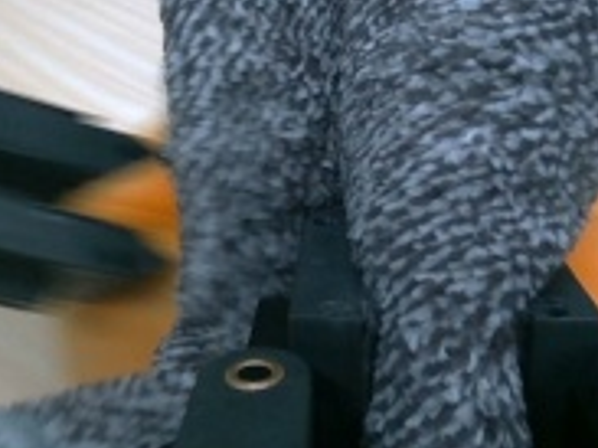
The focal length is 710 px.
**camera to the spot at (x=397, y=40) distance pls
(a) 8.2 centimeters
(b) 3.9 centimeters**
(a) 8.2 centimeters

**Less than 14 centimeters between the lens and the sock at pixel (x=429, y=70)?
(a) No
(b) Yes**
(b) Yes

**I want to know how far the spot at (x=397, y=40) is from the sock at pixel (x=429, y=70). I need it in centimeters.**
0.6 centimeters.

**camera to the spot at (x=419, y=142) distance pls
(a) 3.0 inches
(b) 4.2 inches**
(a) 3.0 inches

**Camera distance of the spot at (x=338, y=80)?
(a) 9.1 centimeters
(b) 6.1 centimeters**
(a) 9.1 centimeters

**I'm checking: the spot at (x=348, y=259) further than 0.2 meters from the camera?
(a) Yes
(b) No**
(b) No

